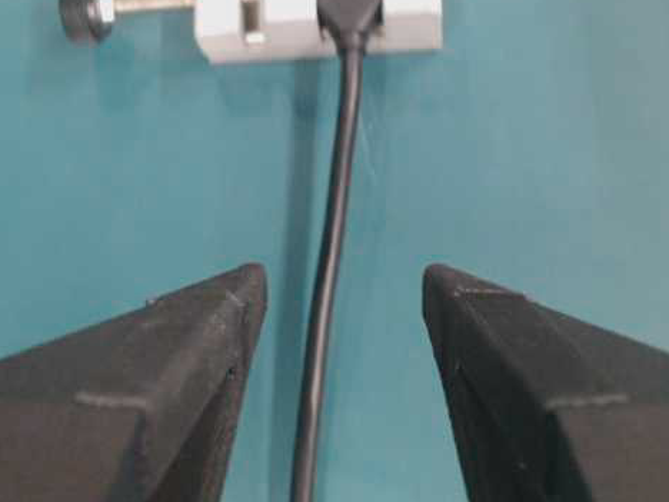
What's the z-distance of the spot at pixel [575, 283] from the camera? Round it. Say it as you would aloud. Twenty-four centimetres.
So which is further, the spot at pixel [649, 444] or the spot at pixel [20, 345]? The spot at pixel [20, 345].
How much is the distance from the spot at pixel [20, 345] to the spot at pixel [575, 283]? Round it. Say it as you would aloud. Fifteen centimetres.
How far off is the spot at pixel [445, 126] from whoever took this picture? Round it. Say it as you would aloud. Twenty-five centimetres.
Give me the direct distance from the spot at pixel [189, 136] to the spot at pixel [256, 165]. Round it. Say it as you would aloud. Two centimetres.
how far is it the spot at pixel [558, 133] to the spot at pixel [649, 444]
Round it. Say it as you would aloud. Eighteen centimetres.
